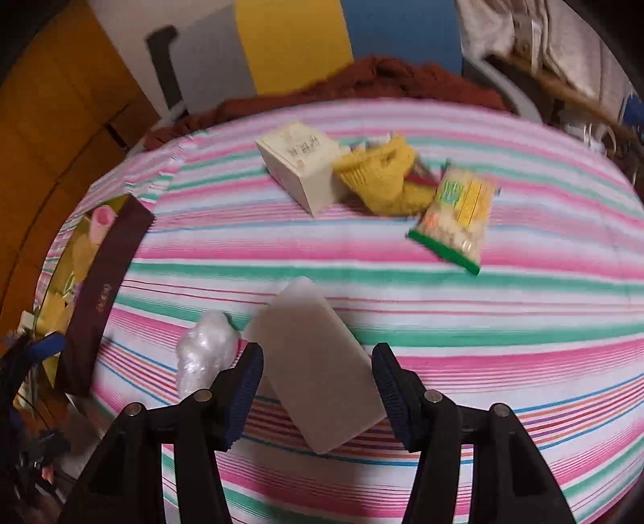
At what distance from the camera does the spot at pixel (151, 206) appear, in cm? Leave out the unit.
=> 31.0
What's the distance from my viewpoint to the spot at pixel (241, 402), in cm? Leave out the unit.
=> 7.8
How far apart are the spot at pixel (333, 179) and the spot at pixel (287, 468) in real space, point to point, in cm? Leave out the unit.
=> 21.9
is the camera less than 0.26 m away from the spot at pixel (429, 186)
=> Yes.
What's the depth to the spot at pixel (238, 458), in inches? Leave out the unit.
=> 5.3
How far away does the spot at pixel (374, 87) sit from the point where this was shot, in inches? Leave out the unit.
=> 14.6
